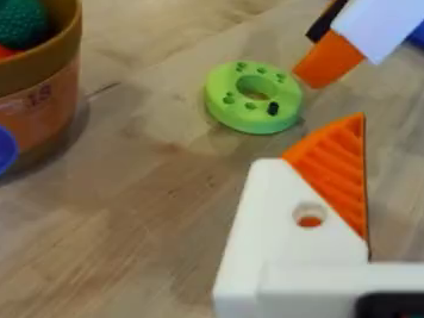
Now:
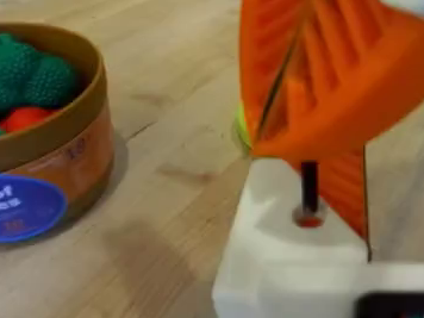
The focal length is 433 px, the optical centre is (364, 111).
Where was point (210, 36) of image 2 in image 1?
[189, 3]
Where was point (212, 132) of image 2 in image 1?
[183, 102]
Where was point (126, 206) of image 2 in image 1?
[82, 166]
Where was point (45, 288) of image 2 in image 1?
out of view
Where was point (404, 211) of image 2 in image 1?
[372, 207]
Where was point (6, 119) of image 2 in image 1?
out of view
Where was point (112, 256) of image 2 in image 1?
[61, 216]
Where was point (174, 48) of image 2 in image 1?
[150, 9]
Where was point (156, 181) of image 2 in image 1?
[118, 144]
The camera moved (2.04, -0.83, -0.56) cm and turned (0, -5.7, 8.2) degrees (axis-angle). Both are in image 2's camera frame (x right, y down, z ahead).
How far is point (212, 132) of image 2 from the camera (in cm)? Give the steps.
Same point in image 1: (183, 102)
Lens distortion: small
Without the rotation = (183, 102) rotated by (0, 5.7, -8.2) degrees = (232, 124)
Disparity in x = 232 - 212 = 20 px
Pixels from centre = 232 - 364 = -132 px
Depth = (focal length · move right - pixels from centre · move ahead) / disparity = (433 · 2.04 - (-132) · (-0.56)) / 20 = (883.32 - 73.92) / 20 = 809.4 / 20 = 40.5 cm
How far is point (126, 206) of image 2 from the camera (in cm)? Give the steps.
Same point in image 1: (82, 166)
Lens distortion: small
Without the rotation = (82, 166) rotated by (0, 5.7, -8.2) degrees = (150, 197)
Disparity in x = 150 - 126 = 24 px
Pixels from centre = 150 - 364 = -214 px
Depth = (focal length · move right - pixels from centre · move ahead) / disparity = (433 · 2.04 - (-214) · (-0.56)) / 24 = (883.32 - 119.84) / 24 = 763.48 / 24 = 31.8 cm
